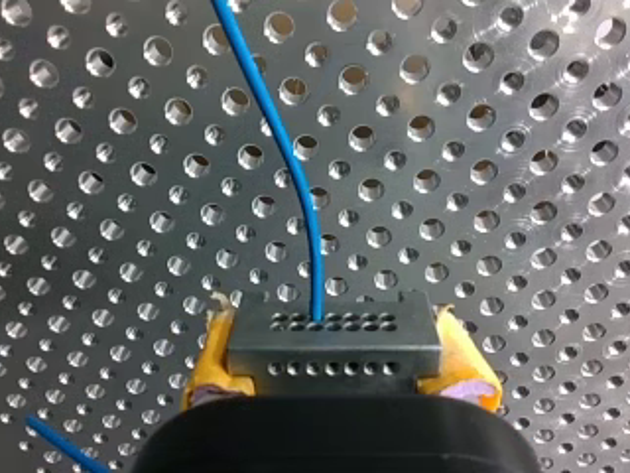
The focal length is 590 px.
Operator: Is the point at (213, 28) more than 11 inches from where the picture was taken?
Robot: no
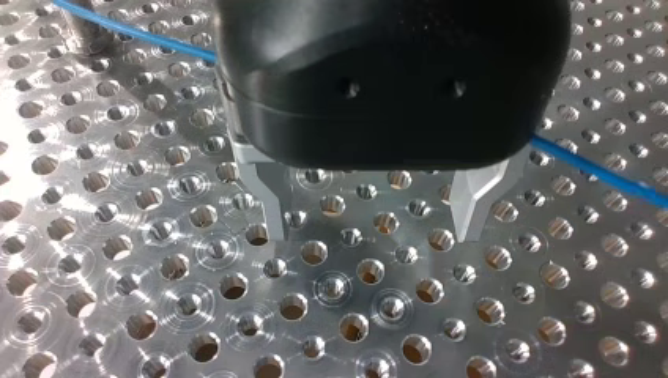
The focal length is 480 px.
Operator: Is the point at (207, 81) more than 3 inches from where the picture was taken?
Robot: yes
